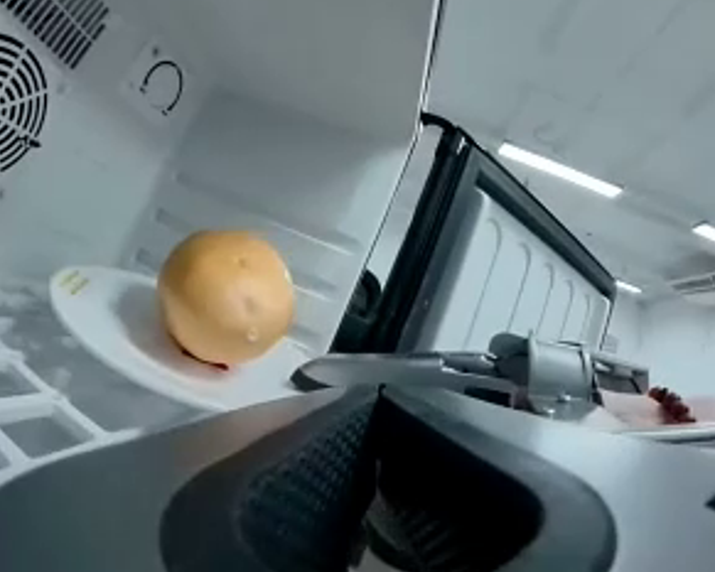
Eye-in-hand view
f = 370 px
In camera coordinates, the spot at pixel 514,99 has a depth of 301cm.
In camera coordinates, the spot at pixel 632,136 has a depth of 279cm.
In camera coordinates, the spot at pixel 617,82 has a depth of 232cm.
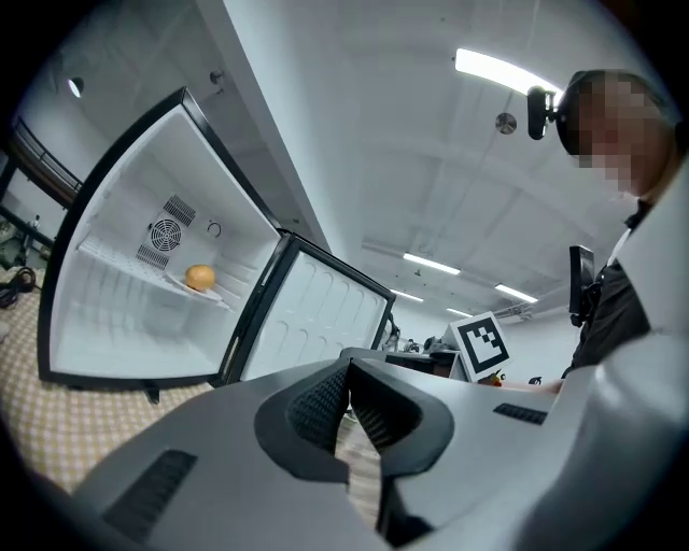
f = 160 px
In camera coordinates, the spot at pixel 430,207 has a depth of 259cm.
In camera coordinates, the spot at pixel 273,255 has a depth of 43cm.
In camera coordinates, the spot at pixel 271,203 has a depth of 349cm.
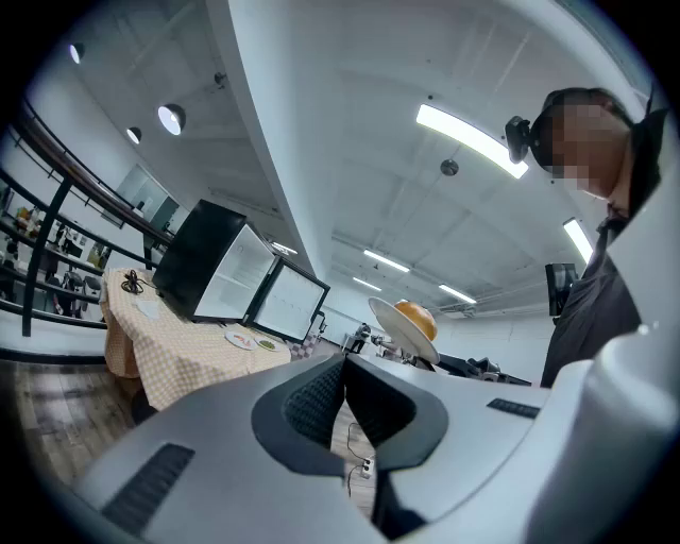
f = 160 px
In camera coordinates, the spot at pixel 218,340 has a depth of 47cm.
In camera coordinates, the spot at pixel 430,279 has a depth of 449cm.
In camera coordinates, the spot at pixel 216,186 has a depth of 381cm.
